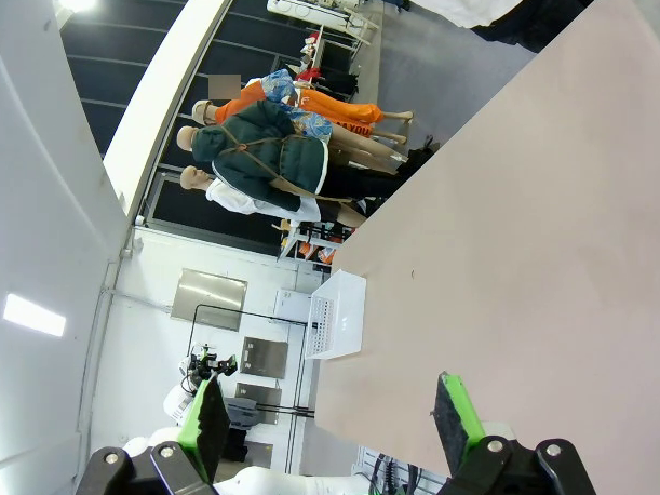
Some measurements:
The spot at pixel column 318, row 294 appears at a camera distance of 1.2 metres.
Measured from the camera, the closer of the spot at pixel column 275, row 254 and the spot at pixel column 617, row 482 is the spot at pixel column 617, row 482.
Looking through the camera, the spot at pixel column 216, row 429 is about 0.1 metres away.
